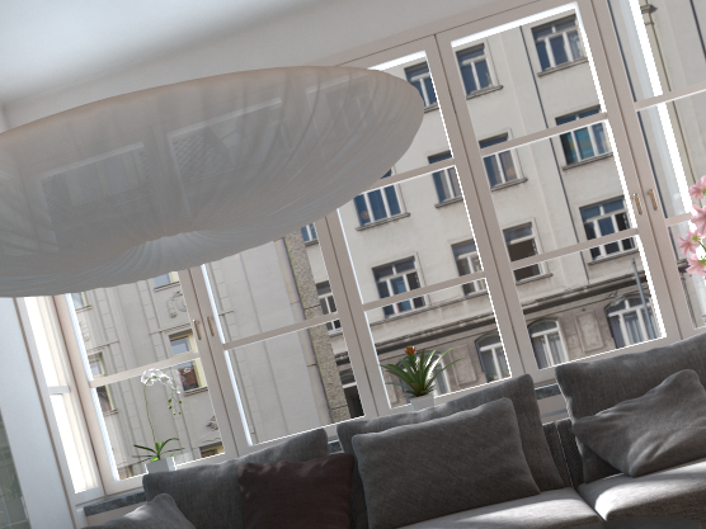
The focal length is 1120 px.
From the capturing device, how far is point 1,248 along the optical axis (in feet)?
8.33

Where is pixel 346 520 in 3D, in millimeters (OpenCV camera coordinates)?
(-23, 990, 4282)

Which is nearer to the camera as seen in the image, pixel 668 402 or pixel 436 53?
pixel 668 402

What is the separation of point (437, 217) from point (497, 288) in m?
55.7

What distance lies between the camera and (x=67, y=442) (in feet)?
116

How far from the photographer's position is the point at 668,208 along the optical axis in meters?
56.4

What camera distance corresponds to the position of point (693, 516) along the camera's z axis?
11.6ft

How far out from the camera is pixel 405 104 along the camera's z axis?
274 cm

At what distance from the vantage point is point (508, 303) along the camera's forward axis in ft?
17.0

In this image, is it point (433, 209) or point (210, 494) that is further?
point (433, 209)

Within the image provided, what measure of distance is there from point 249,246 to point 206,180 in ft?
2.59

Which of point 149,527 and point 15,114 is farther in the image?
point 15,114

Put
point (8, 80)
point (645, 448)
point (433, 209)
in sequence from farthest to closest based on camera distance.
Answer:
point (433, 209) → point (8, 80) → point (645, 448)

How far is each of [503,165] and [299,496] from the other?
56.1m

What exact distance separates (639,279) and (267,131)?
56.1 metres

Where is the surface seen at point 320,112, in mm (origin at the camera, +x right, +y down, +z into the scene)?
(-72, -323, 2488)

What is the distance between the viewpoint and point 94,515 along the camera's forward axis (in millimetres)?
4949

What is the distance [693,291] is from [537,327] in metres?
7.68

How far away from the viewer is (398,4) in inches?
211

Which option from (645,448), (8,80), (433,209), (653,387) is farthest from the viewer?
(433,209)

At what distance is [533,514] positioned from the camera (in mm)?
3737

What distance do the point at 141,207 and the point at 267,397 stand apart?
60.0 metres

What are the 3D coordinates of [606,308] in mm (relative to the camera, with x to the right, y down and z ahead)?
(12559, 2288, 57250)
